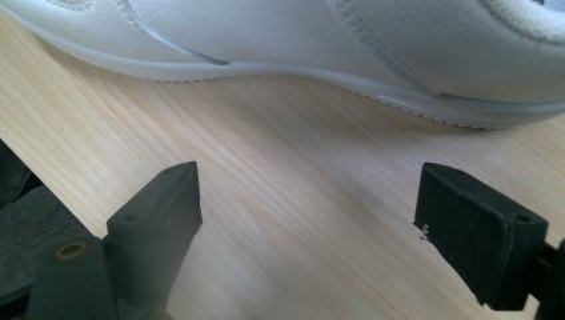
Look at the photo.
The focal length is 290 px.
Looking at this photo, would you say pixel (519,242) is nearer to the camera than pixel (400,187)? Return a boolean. True
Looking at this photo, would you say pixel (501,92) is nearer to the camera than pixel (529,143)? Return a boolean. True
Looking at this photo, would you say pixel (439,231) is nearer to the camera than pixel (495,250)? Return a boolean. False
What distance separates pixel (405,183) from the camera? 14.1 cm.
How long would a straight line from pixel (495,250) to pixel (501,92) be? 5.1 cm.
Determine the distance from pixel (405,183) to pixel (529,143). 6.0 cm.
